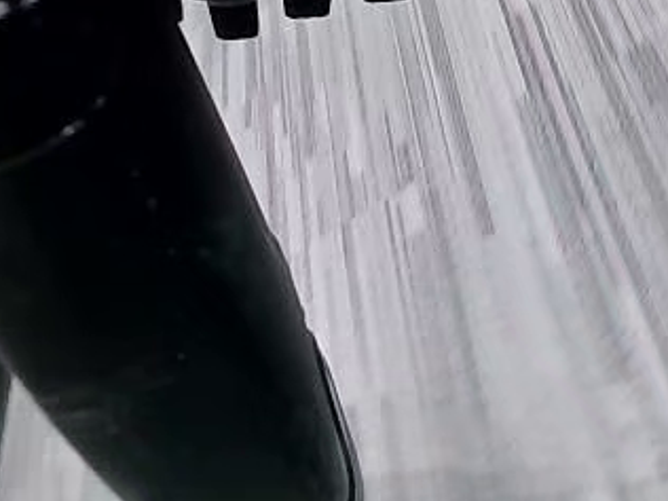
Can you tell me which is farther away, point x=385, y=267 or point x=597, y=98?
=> point x=385, y=267
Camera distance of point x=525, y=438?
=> 715 mm
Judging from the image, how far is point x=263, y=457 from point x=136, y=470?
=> 14 mm
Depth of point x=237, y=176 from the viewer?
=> 65 mm
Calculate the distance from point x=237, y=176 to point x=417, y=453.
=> 790 mm
